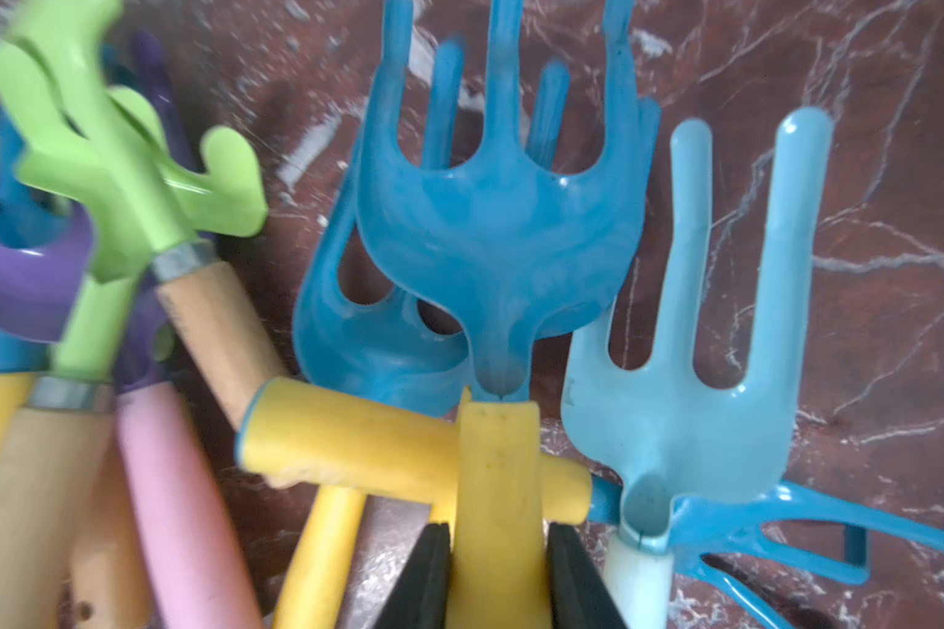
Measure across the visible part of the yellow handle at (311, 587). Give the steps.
Real size ≈ 2.2 cm
Edge pixels: (285, 580), (342, 597)
Size in the image = √((342 - 285)² + (597 - 580)²) = 59 px
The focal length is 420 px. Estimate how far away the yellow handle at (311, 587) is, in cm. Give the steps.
Depth = focal length × real size / size in the image = 420 × 2.2 / 59 = 15.7 cm
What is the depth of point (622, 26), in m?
0.15
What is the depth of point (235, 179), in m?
0.15
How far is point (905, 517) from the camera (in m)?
0.14
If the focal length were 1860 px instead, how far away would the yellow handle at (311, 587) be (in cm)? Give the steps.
Depth = focal length × real size / size in the image = 1860 × 2.2 / 59 = 69.4 cm
